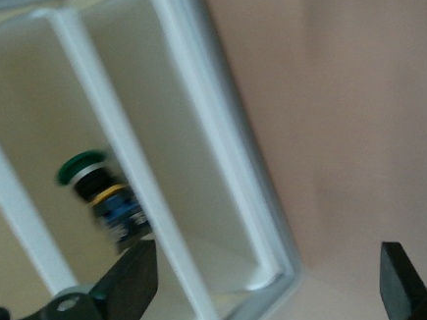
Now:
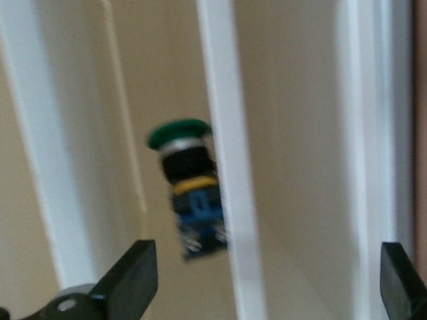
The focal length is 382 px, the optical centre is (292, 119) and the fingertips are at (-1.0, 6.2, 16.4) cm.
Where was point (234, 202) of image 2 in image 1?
[147, 193]
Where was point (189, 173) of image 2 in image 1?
[99, 188]
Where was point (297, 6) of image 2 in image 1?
[139, 49]
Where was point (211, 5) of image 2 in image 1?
[87, 68]
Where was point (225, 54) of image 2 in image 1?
[105, 96]
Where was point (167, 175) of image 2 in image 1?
[81, 195]
